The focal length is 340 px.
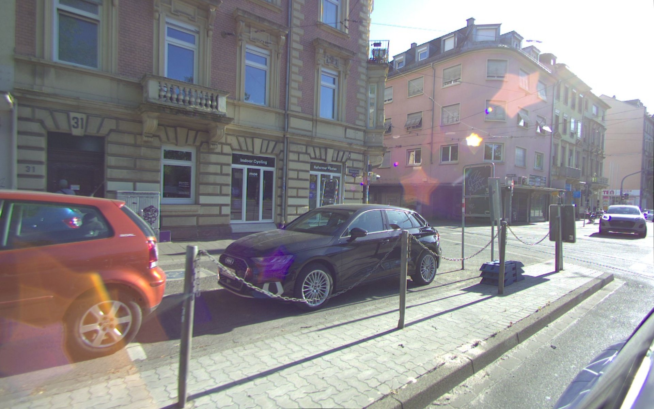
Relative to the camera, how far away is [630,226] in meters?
16.6

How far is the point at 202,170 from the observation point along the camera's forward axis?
1153 cm

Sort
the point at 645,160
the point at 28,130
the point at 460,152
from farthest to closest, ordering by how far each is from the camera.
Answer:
the point at 645,160 → the point at 460,152 → the point at 28,130

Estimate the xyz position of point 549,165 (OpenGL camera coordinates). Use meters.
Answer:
(21.09, 3.15, -31.43)

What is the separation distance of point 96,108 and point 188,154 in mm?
2855

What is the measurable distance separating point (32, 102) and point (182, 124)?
373 centimetres

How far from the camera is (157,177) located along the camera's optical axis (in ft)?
34.9

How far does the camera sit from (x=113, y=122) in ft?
32.3

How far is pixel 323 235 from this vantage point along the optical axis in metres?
4.90

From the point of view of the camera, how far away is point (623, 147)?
63.2 m

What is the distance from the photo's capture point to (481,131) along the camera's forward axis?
25.9 m

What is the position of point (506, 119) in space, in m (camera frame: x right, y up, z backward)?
(14.05, 5.93, -25.85)

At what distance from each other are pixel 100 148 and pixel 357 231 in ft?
28.9

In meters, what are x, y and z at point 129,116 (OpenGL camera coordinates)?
(-5.79, 2.42, -10.14)

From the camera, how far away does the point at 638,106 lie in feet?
201

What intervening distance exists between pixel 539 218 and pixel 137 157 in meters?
32.0

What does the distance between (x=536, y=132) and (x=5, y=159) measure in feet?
111

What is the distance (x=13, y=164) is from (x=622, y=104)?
85820 millimetres

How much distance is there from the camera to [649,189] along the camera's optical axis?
62472 mm

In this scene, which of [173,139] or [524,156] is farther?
[524,156]

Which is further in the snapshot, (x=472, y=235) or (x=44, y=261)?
(x=472, y=235)

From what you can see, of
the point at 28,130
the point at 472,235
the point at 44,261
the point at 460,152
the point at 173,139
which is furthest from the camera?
the point at 460,152

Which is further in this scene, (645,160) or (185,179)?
(645,160)
